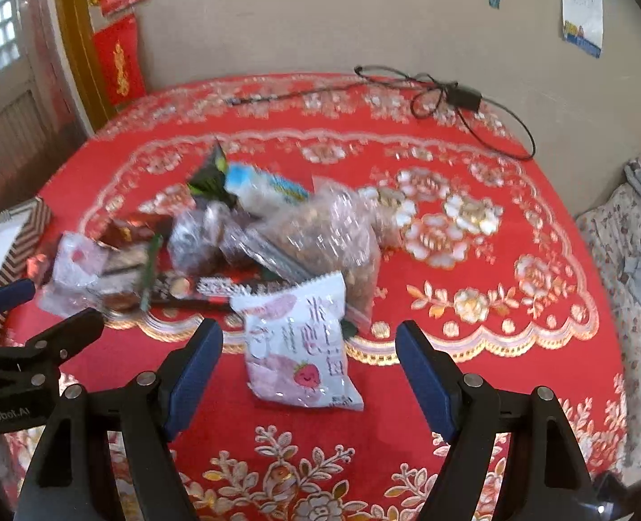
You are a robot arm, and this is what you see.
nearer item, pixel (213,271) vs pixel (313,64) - pixel (213,271)
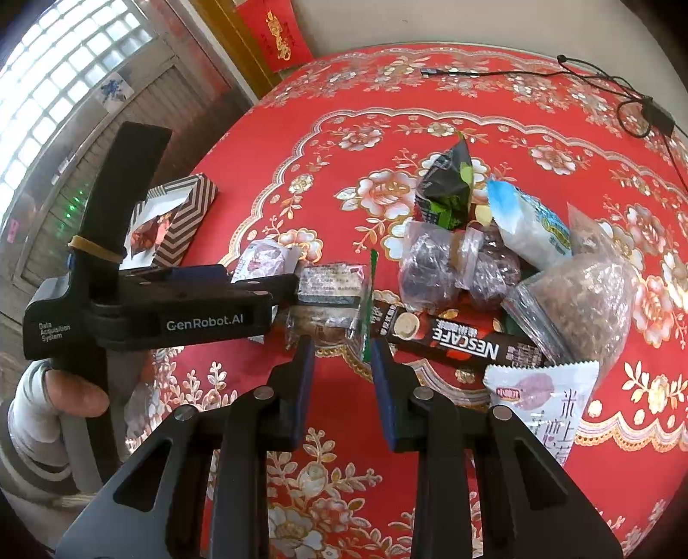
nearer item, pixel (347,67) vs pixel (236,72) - pixel (347,67)
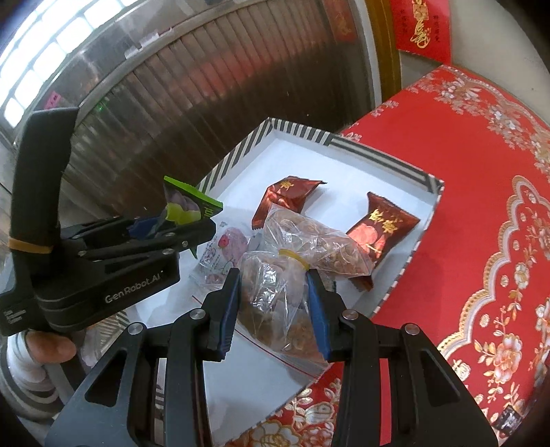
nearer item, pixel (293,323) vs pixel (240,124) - pixel (293,323)
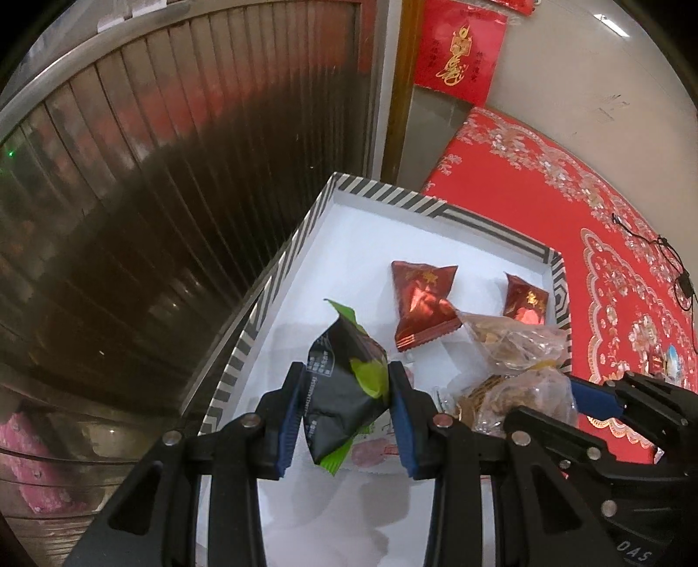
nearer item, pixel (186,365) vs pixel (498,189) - pixel (498,189)
